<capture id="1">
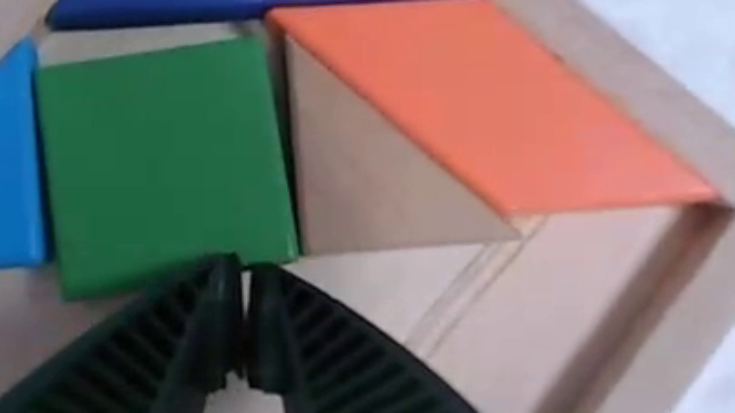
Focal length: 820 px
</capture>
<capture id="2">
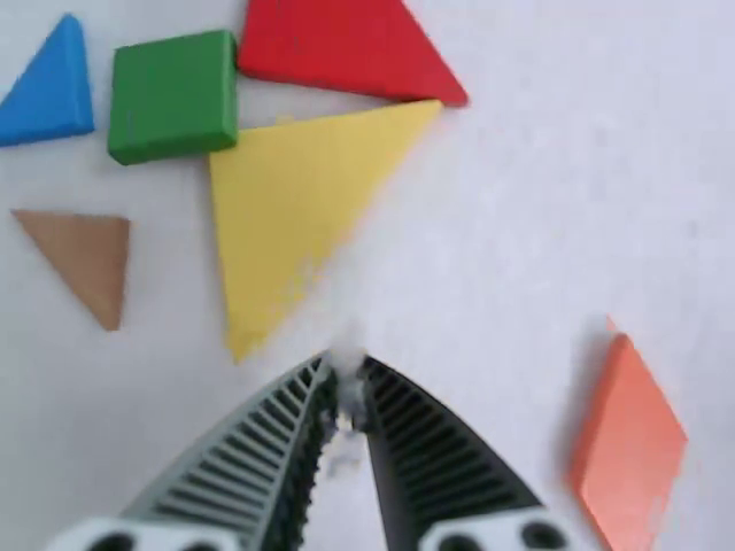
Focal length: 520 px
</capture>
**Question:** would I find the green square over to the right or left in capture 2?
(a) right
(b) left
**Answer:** b

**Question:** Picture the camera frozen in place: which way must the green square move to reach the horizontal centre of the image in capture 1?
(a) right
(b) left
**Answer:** a

